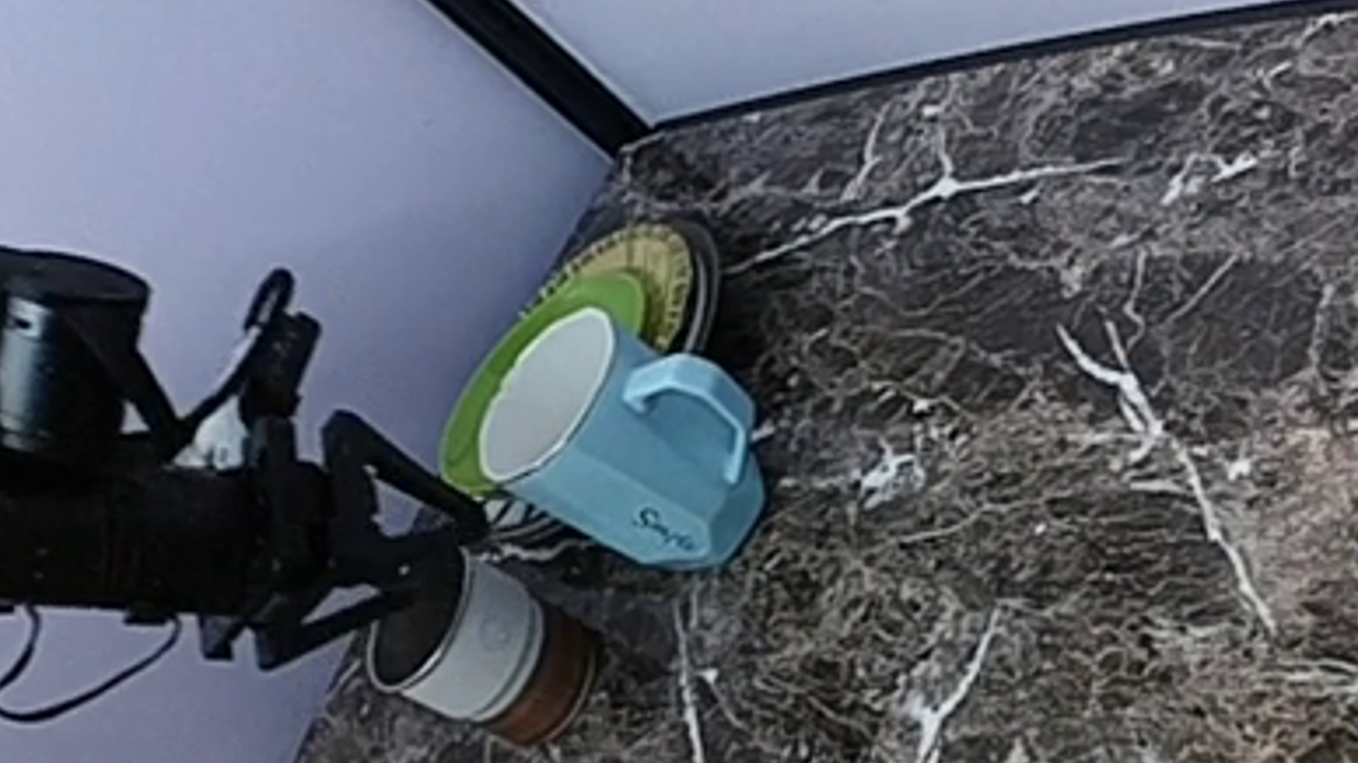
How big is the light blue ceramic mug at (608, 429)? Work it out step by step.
True size ≈ 12.4 cm
Edge pixels: (506, 378), (760, 505)
Size in pixels = √((760 − 506)² + (505 − 378)²) = 284 px
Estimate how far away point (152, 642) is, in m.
0.685
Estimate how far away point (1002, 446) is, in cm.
46.5
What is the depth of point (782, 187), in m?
0.681
